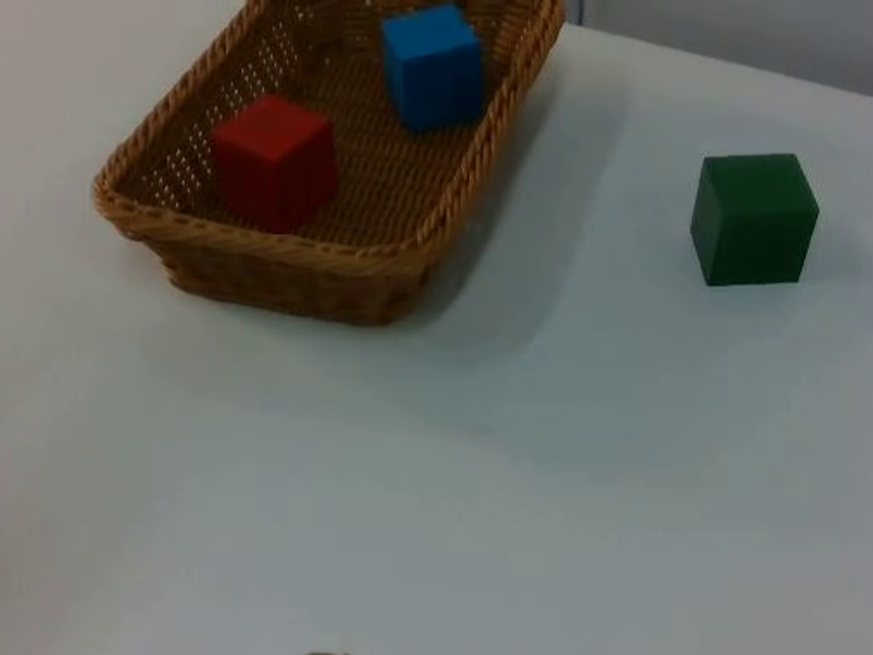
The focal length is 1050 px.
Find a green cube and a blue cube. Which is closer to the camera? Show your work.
Green cube: at (754, 216), depth ≈ 53.3 cm
Blue cube: at (433, 50), depth ≈ 62.3 cm
Compare the depths: 53.3 < 62.3
Closer: green cube
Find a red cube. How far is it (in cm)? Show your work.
Pixel: (276, 150)
Endpoints: (214, 163), (335, 163)
Span in pixels = 335 − 214 = 121 px
Real span ≈ 6.8 cm
Distance = focal length × real span ÷ span in pixels = 1050 × 6.8 ÷ 121 = 59.0 cm
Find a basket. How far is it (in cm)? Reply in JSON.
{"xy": [356, 266], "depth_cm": 49.5}
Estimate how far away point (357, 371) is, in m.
0.543
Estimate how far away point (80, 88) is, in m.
0.733
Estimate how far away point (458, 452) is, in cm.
50.4
